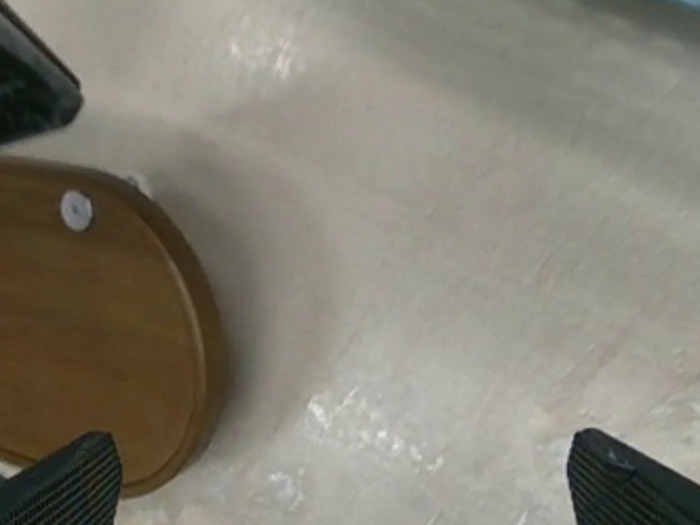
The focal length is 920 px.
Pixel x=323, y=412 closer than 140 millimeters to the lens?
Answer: no
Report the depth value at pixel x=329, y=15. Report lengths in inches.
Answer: 10.7 inches
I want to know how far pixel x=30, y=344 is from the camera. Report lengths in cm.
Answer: 28.3 centimeters
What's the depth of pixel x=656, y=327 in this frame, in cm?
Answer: 23.5 centimeters
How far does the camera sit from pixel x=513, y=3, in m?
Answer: 0.248 meters
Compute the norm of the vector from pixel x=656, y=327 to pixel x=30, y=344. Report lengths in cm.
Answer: 18.3 centimeters
